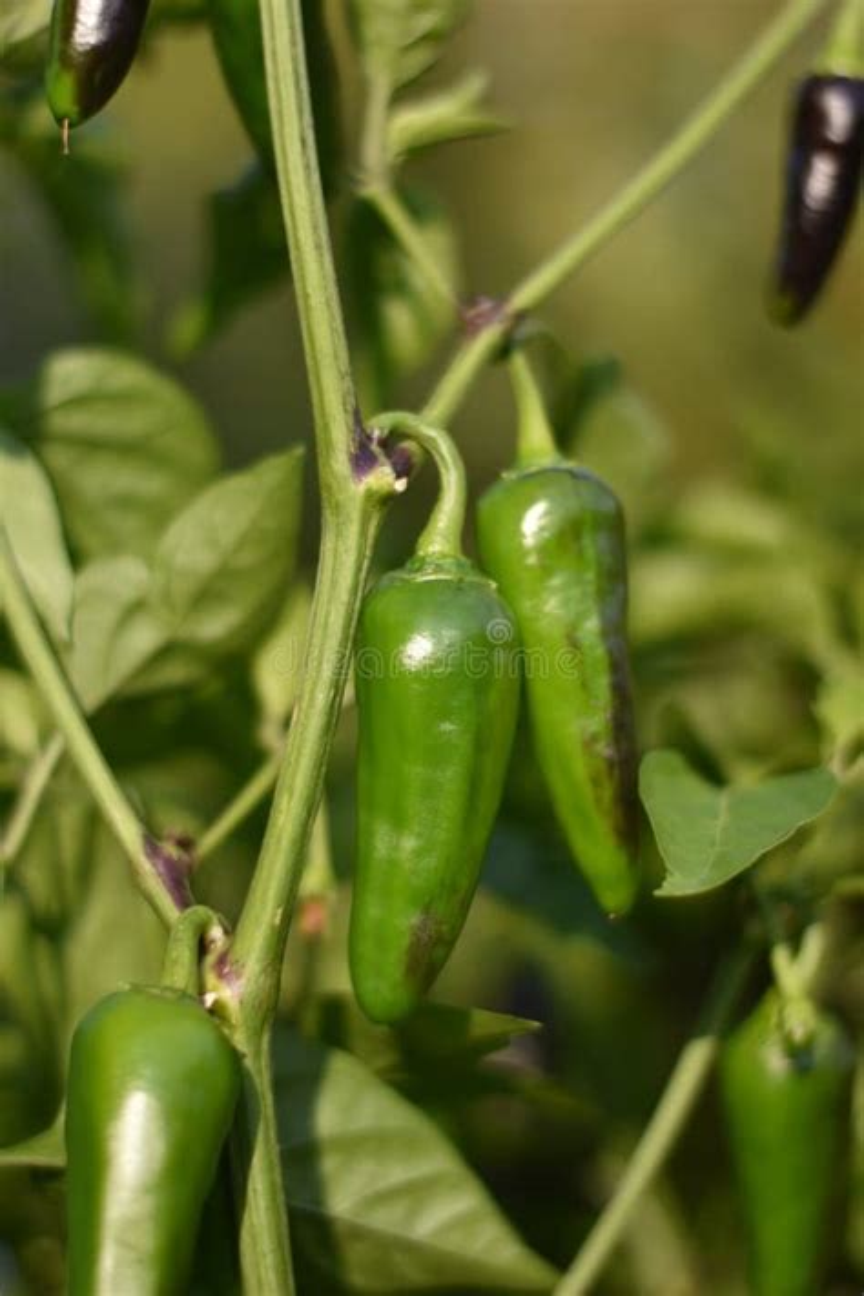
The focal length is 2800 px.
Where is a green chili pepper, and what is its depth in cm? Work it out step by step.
Position in the image: (427, 762)
Edge pixels: (394, 1019), (438, 451)
Size in the image = sqrt((438 - 394)**2 + (1019 - 451)**2) = 570 px
True size ~ 8.0 cm
Depth = focal length * true size / size in the image = 2800 * 8.0 / 570 = 39.3 cm
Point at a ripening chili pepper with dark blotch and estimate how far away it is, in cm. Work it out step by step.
Position in the image: (571, 638)
Edge pixels: (516, 354), (615, 912)
Size in the image = sqrt((615 - 516)**2 + (912 - 354)**2) = 567 px
True size ~ 8.4 cm
Depth = focal length * true size / size in the image = 2800 * 8.4 / 567 = 41.5 cm
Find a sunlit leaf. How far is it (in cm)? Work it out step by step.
Position in the image: (722, 819)
Edge pixels: (653, 828), (830, 801)
Size in the image = sqrt((830 - 653)**2 + (828 - 801)**2) = 179 px
True size ~ 2.6 cm
Depth = focal length * true size / size in the image = 2800 * 2.6 / 179 = 40.7 cm
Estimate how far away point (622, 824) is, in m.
0.414
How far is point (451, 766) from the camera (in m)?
0.391
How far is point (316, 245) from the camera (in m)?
0.385
